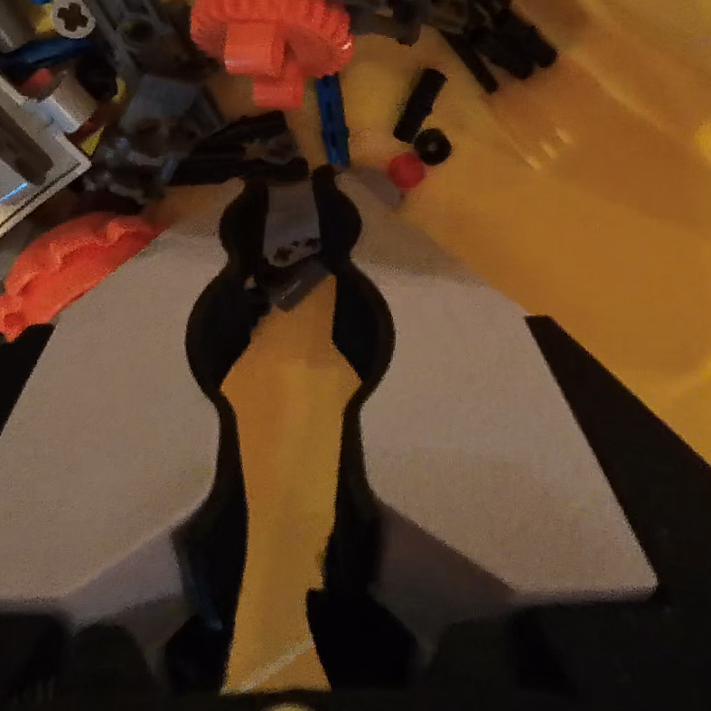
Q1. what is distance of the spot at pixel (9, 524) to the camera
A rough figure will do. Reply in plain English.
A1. The depth is 3 in.

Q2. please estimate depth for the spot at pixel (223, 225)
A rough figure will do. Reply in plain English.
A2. Roughly 4 in.

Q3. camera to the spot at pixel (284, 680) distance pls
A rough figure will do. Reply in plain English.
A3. 6 in.

